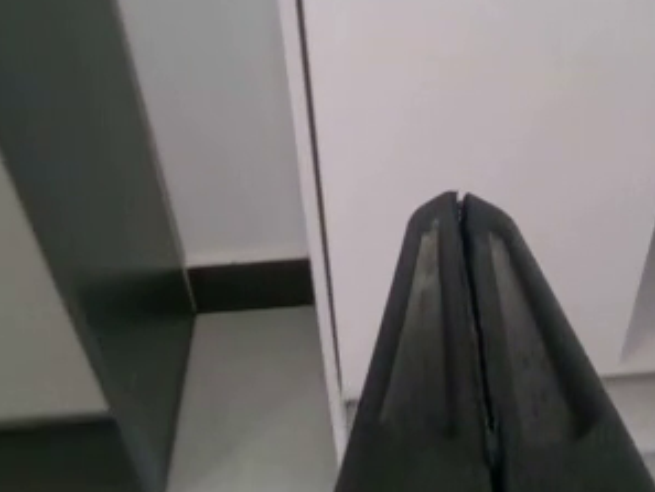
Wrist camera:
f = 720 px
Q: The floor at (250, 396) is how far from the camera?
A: 86.0 centimeters
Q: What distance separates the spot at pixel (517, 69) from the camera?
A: 47.3 centimeters
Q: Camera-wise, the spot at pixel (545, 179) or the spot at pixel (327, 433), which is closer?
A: the spot at pixel (545, 179)
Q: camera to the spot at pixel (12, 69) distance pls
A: 50.2 centimeters
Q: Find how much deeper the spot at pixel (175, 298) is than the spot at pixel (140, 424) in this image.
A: 16.9 centimeters
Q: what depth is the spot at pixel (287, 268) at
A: 93.6 centimeters
